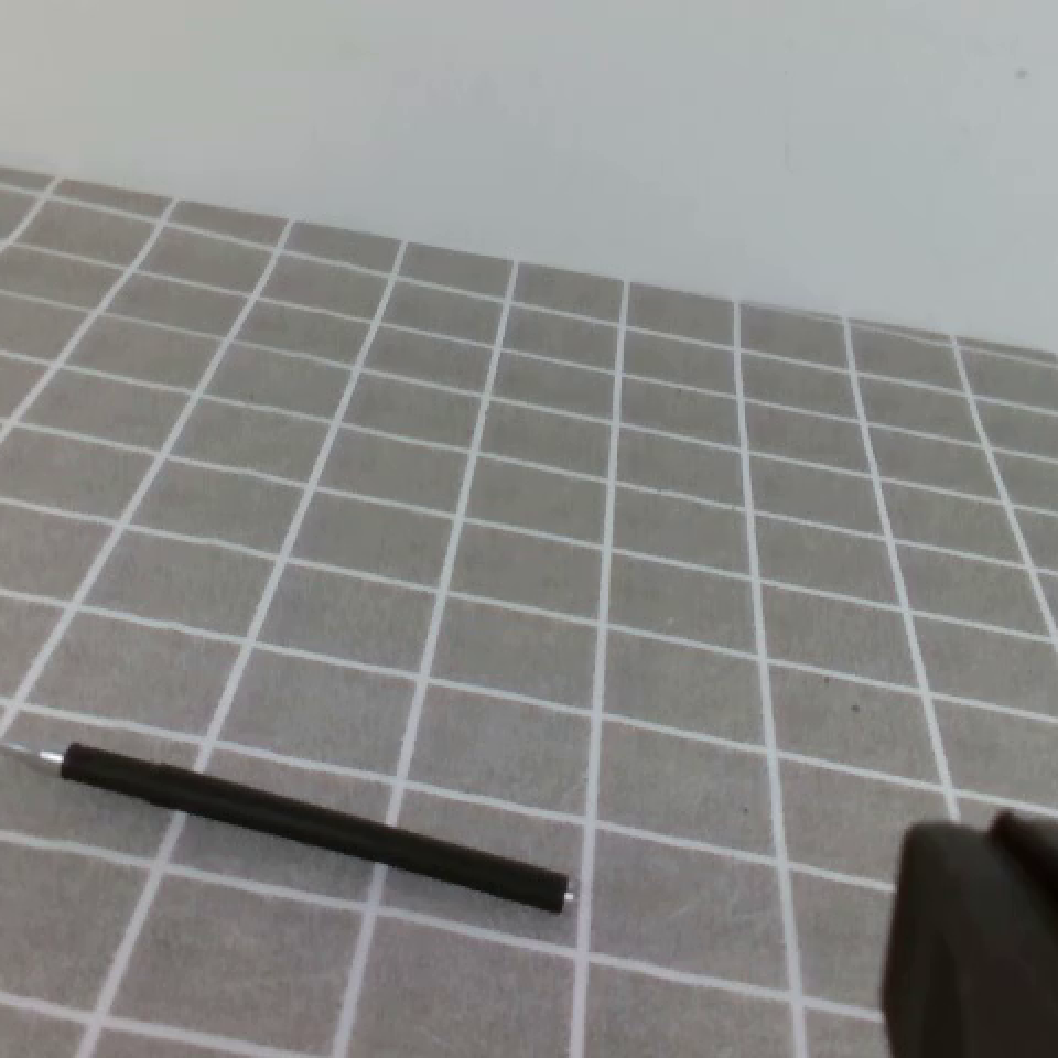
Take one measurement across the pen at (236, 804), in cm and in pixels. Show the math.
True size ≈ 15.9 cm
Edges: (8, 743), (572, 895)
Apparent size = √((572 − 8)² + (895 − 743)²) = 584 px
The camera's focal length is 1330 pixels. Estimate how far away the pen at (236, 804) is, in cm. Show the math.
Depth = focal length × true size ÷ apparent size = 1330 × 15.9 ÷ 584 = 36.2 cm
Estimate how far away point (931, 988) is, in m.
0.105
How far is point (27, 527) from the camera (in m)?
0.439
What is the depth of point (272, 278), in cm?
60.4
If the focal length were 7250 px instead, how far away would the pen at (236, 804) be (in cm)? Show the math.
Depth = focal length × true size ÷ apparent size = 7250 × 15.9 ÷ 584 = 197.4 cm
